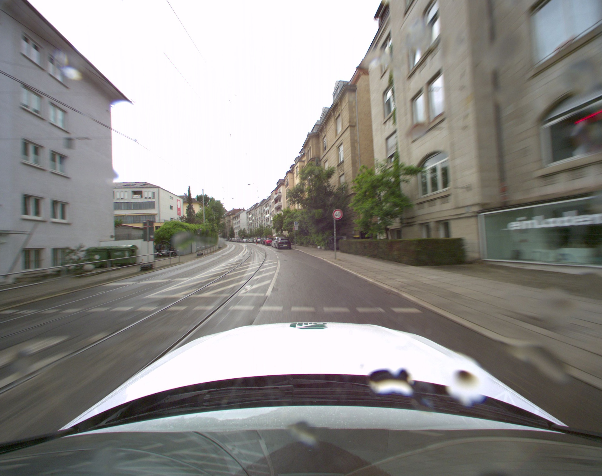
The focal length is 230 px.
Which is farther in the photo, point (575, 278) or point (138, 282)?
point (138, 282)

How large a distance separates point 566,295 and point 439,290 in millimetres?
2263

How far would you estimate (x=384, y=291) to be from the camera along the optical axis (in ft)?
20.1

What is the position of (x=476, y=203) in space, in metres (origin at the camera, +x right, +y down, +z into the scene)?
(7.05, -1.35, 9.25)

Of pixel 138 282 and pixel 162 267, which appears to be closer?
pixel 138 282

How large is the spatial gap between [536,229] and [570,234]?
18.9 ft

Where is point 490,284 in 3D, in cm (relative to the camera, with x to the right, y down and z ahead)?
(498, 127, 606)

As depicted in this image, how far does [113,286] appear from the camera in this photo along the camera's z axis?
9561 mm

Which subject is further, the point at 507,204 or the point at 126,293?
the point at 507,204

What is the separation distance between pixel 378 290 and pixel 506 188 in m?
7.55

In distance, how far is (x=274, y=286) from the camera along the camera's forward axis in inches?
297

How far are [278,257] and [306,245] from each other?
12483 millimetres

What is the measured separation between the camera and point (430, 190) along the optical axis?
1418cm

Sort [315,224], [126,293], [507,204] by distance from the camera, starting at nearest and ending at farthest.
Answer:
1. [126,293]
2. [507,204]
3. [315,224]

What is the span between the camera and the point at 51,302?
23.9ft

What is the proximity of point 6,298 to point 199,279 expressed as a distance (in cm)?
597

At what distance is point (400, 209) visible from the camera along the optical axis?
1317cm

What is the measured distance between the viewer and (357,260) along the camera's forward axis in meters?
12.9

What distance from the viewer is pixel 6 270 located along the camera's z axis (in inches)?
415

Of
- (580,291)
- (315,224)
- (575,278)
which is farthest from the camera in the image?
(315,224)

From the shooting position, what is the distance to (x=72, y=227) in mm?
14043

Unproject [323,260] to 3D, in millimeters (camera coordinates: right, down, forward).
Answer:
(1142, 1518, 14291)

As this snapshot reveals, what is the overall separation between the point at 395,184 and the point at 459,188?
3.75m
